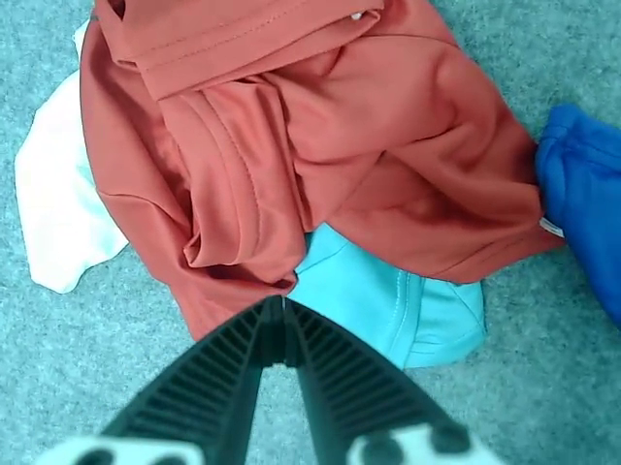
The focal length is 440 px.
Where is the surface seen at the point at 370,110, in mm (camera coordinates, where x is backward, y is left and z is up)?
(-185, -26, 52)

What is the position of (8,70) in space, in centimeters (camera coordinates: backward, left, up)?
(-27.9, 19.3, 10.5)

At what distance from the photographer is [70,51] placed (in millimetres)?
275

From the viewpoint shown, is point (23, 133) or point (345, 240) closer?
point (345, 240)

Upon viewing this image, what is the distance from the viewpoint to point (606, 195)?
212 millimetres

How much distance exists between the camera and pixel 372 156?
187 mm

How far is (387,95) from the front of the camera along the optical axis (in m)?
0.187

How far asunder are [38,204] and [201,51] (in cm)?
15.0

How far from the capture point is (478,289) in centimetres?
24.6

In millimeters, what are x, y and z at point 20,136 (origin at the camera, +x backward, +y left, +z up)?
(-281, 185, 62)

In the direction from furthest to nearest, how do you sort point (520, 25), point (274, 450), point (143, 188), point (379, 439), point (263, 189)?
point (274, 450) → point (520, 25) → point (143, 188) → point (263, 189) → point (379, 439)

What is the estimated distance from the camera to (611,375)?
255 mm

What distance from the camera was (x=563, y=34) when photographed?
0.805ft

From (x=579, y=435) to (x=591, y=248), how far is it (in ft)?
0.394

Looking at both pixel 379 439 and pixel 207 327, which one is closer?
pixel 379 439

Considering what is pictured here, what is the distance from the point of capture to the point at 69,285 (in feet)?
0.912

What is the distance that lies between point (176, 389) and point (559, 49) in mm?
266

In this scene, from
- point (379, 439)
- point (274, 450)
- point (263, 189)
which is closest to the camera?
point (379, 439)

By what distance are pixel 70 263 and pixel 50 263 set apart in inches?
0.45

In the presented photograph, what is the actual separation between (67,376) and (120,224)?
13.7 cm

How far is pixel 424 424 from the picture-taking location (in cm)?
8.1

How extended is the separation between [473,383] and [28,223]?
0.281 meters

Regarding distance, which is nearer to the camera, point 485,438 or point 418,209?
point 418,209
